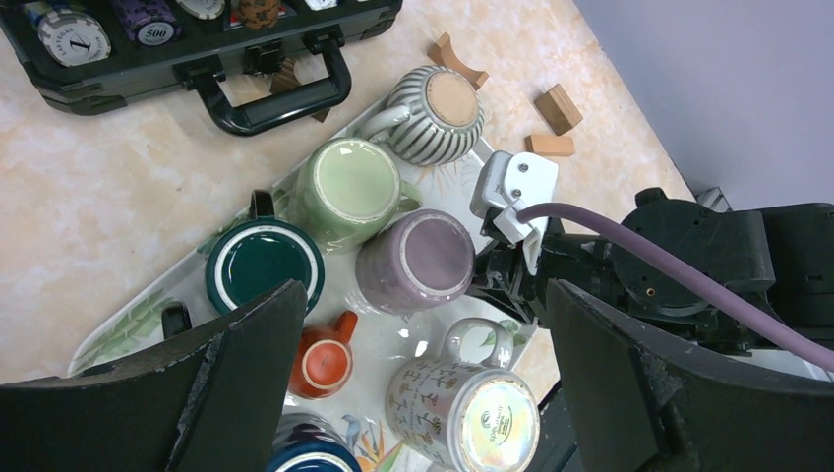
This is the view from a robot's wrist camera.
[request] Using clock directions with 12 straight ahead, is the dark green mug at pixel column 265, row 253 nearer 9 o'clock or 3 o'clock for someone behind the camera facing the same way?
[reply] 9 o'clock.
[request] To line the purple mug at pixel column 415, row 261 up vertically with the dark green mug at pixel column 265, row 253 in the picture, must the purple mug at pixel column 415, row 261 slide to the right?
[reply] No.
